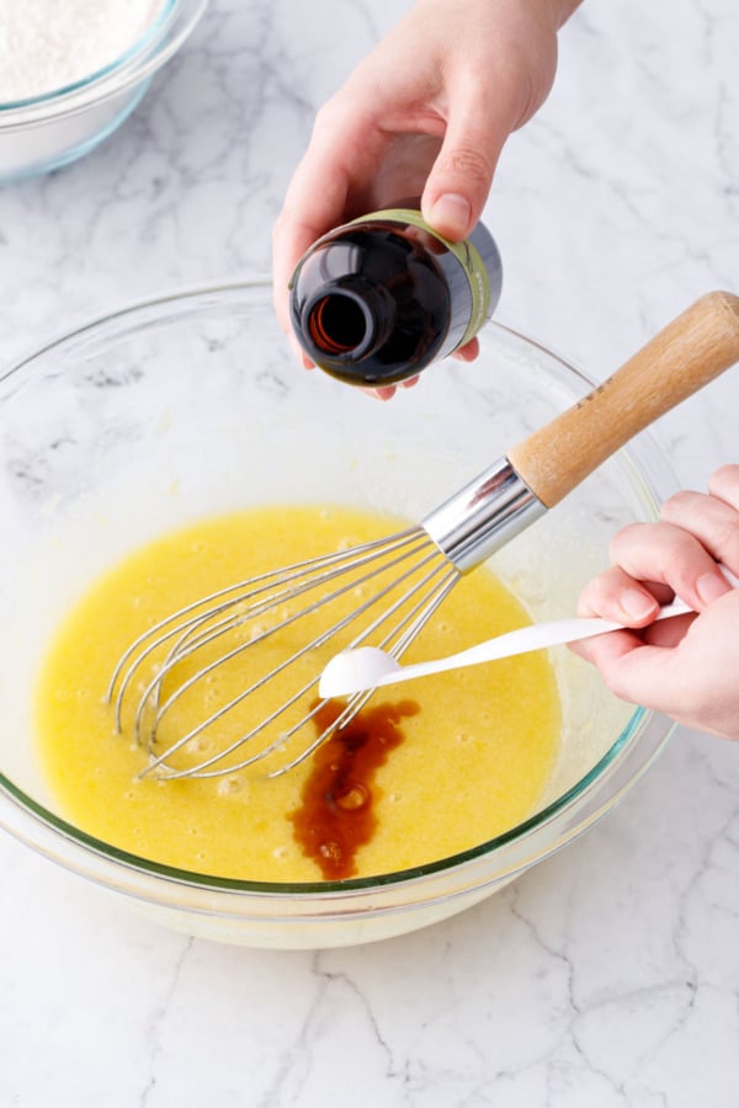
how long is the melted butter mixture
Round it. Write numbers in words. eight inches
From the camera, how far is the dark brown liquid? Round it. Write numbers in words. thirty-two inches
Planning a pinch grasp: is the dark brown bottle near (x=392, y=297) narrower than the 3.1 inches finger gap? yes
What's the z-distance of the dark brown bottle near (x=392, y=297) from the camera? Round it. Write numbers in words. twenty-seven inches
